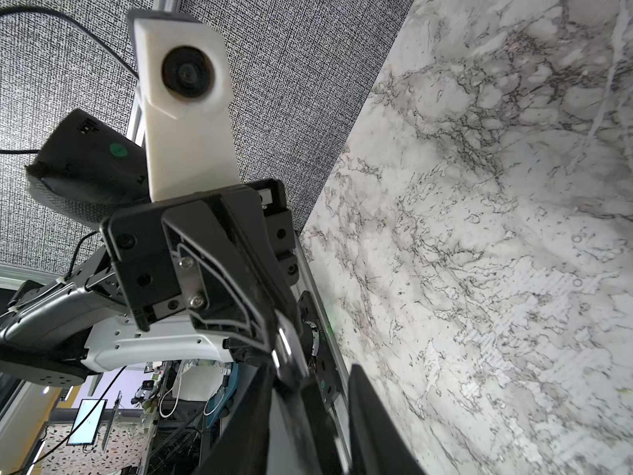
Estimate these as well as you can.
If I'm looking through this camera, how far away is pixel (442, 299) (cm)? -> 28.5 cm
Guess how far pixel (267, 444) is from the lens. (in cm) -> 8.1 cm
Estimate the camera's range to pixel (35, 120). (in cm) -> 46.9 cm
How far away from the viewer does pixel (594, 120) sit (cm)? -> 20.9 cm
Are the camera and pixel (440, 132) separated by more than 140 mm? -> yep
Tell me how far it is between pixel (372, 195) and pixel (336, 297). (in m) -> 0.173 m
